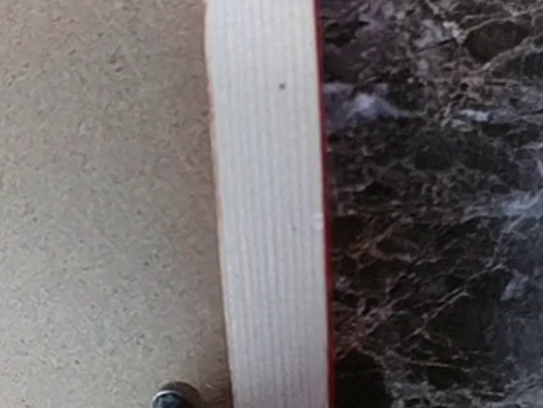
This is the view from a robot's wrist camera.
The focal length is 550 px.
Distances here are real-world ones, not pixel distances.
**Checking: how far is the spot at pixel 428,375 from the spot at pixel 193,140? Reply in plain English.**
Close to 2.5 in.

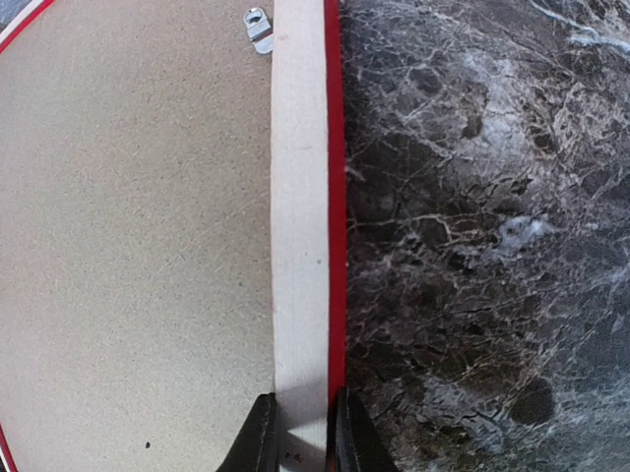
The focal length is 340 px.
**Checking: how far is the spot at pixel 120,68 from the spot at pixel 405,34? Reply in plain English.**
Close to 4.5 in.

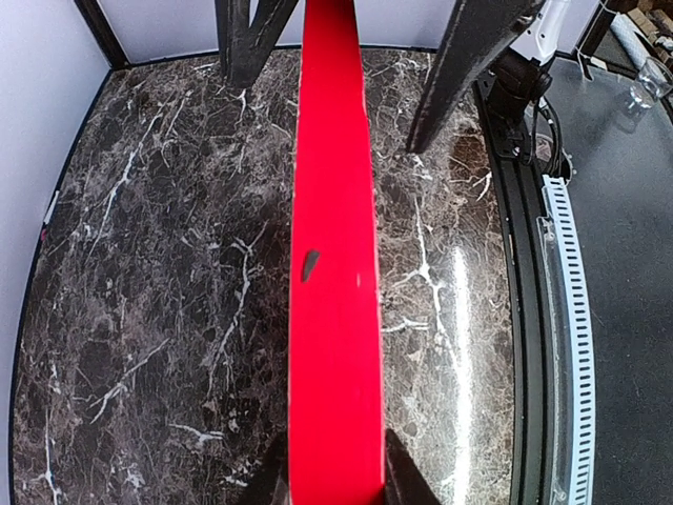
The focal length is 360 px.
**Checking: how far is the spot at pixel 328,164 from the spot at pixel 503,62? Reply in plain English.**
Close to 17.5 in.

